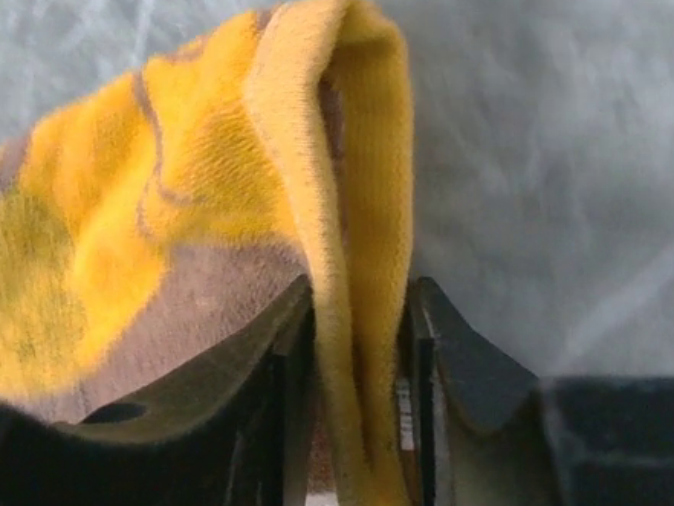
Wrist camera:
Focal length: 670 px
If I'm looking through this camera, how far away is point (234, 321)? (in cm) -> 16.8 cm
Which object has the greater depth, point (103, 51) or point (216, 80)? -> point (103, 51)
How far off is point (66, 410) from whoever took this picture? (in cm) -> 20.6 cm
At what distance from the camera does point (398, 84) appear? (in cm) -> 13.7 cm
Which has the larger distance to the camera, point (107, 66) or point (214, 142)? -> point (107, 66)
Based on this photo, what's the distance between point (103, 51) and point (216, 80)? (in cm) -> 6.0 cm
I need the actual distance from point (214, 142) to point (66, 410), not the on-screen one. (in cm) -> 10.1 cm
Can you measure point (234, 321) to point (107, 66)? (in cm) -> 8.8 cm
